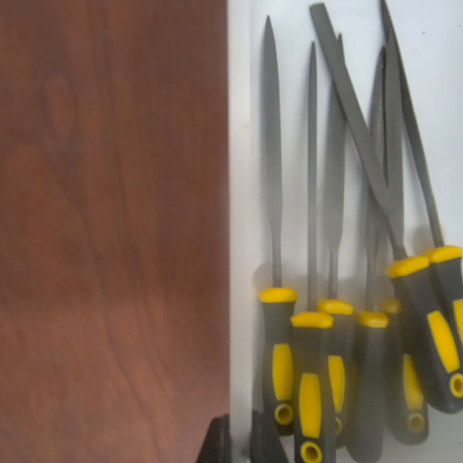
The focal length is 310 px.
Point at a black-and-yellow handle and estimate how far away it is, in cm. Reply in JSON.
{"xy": [312, 323], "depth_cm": 12.8}
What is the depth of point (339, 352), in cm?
13.2
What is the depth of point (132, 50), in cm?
14.7
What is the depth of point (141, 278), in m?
0.149
